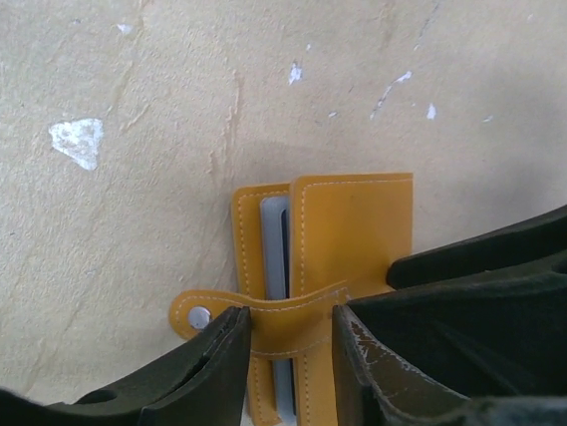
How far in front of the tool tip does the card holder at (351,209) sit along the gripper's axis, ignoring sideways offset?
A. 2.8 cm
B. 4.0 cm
B.
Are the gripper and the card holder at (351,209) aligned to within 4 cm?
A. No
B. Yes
B.
